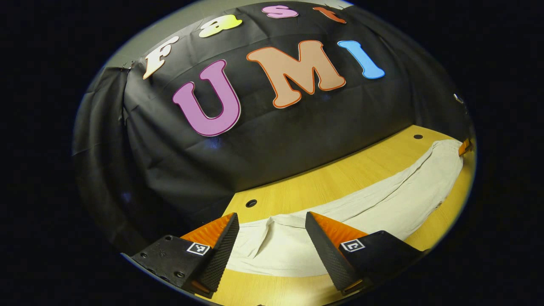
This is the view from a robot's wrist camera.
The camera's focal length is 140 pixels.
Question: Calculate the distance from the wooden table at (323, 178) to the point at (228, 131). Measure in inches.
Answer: Straight line: 17.0in.

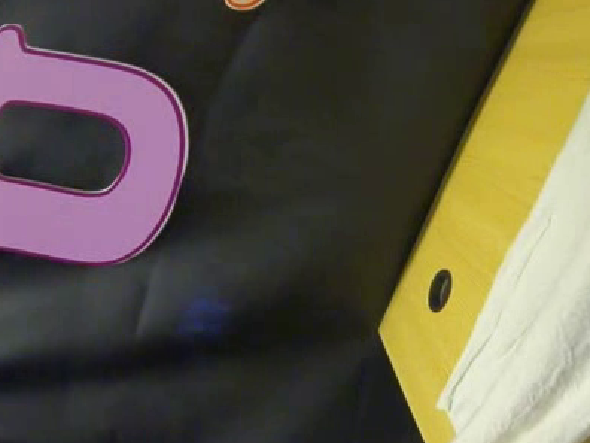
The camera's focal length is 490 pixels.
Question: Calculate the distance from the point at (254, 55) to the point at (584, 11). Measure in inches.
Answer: Straight line: 15.2in.

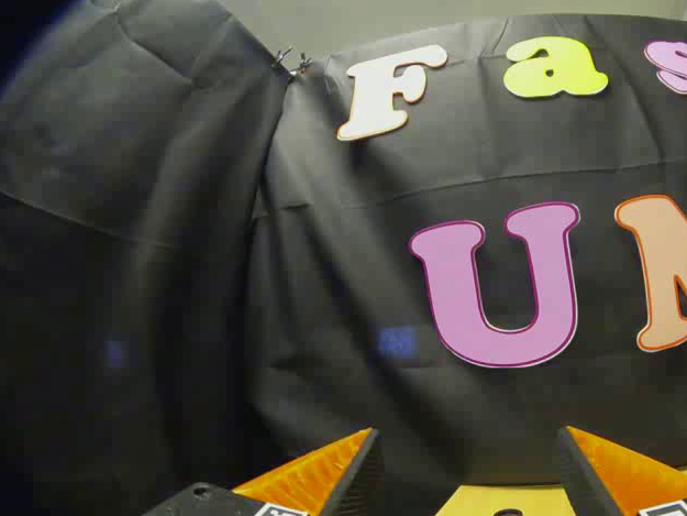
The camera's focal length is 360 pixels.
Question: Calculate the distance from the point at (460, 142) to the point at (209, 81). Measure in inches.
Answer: Straight line: 25.8in.

